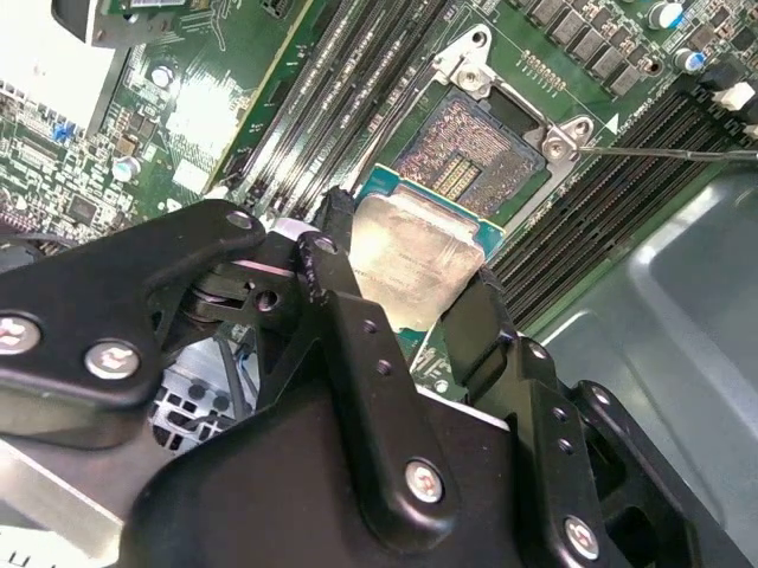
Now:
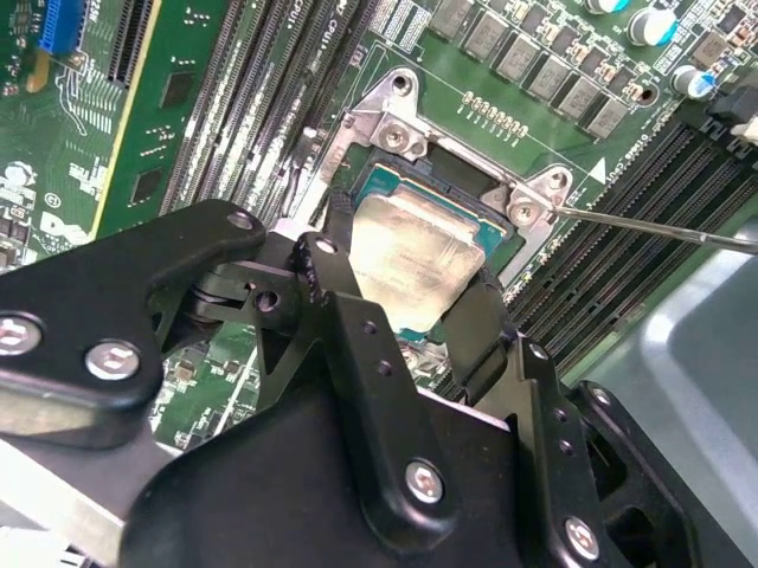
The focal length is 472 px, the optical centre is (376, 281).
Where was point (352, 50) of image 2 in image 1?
[447, 8]
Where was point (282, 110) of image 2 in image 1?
[385, 49]
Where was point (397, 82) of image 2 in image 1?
[475, 36]
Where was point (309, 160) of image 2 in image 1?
[397, 91]
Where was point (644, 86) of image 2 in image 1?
[654, 61]
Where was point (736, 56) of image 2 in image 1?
[720, 45]
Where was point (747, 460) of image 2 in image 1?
[702, 335]
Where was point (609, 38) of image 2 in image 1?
[633, 21]
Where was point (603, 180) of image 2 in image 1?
[615, 131]
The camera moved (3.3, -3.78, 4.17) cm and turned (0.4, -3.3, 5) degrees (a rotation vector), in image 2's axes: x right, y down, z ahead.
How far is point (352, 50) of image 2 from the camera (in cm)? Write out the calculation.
Match in image 1: (447, 8)
Lens distortion: small
Corrected for the turn = (447, 8) rotated by (-0.4, 3.3, -5) degrees = (451, 4)
Parallax in x = 451 - 352 = 99 px
Pixels from centre = 451 - 376 = 75 px
Depth = (focal length * move right - pixels from centre * move ahead) / parallax = (472 * 3.3 - 75 * 4.17) / 99 = (1557.6 - 312.75) / 99 = 1244.85 / 99 = 12.6 cm
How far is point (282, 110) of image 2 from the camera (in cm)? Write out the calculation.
Match in image 1: (385, 49)
Lens distortion: small
Corrected for the turn = (385, 49) rotated by (-0.4, 3.3, -5) degrees = (392, 52)
Parallax in x = 392 - 282 = 110 px
Pixels from centre = 392 - 376 = 16 px
Depth = (focal length * move right - pixels from centre * move ahead) / parallax = (472 * 3.3 - 16 * 4.17) / 110 = (1557.6 - 66.72) / 110 = 1490.88 / 110 = 13.6 cm
